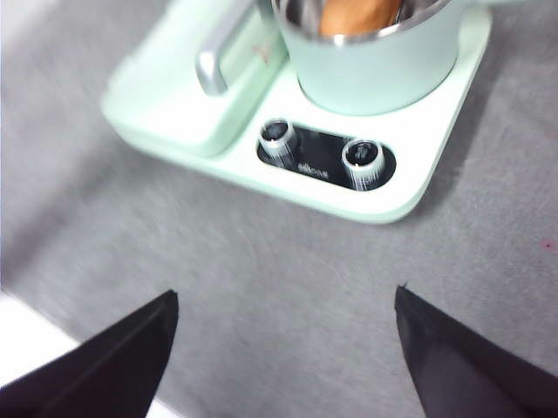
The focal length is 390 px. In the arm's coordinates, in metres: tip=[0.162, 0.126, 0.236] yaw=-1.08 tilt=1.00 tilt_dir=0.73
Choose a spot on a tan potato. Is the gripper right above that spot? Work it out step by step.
Tan potato: at (345, 16)
Going straight down, the gripper lands at: (385, 400)
Offset right in the picture ≈ 0.024 m (as if seen from straight overhead; perspective puts the point's pixel left of the landing spot)
Offset up in the picture ≈ 0.253 m
Picture right, in the arm's axes = (cos(yaw), sin(yaw)) = (cos(-1.08), sin(-1.08)) = (0.471, -0.882)
Picture up, in the arm's axes = (-sin(yaw), cos(yaw)) = (0.882, 0.471)
Move = offset right * picture right + offset up * picture up = 0.024 * (0.471, -0.882) + 0.253 * (0.882, 0.471) = (0.234, 0.098) m
Target = tip + move = (0.162, 0.126) + (0.234, 0.098) = (0.396, 0.224) m
Distance to move = sqrt(0.234^2 + 0.098^2) = 0.254 m
Lined up (within 0.02 m)? 0.254 >= 0.02, so no
